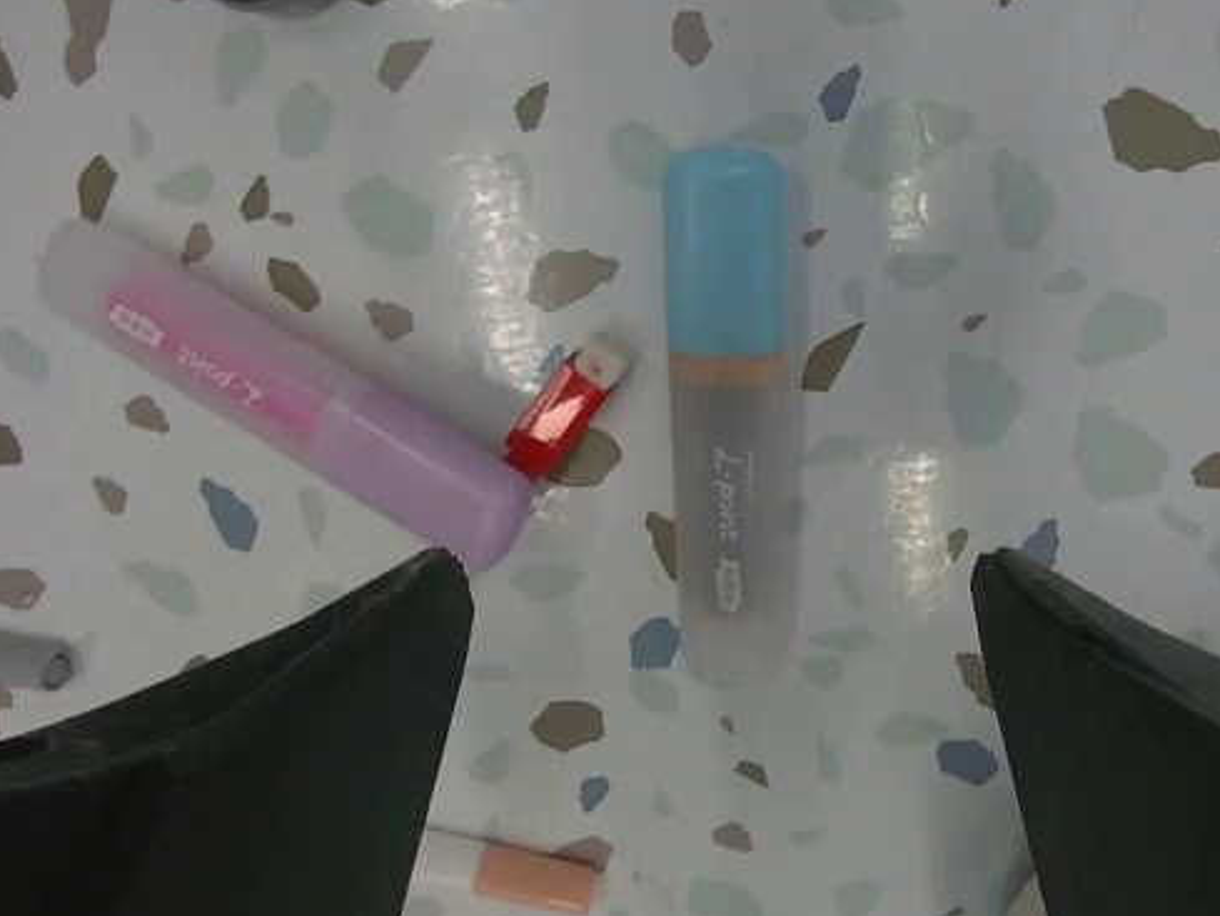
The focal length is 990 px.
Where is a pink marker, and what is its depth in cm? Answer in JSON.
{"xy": [135, 300], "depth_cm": 20.5}
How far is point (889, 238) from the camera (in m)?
0.204
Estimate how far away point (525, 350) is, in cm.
21.8
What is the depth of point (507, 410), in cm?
22.2
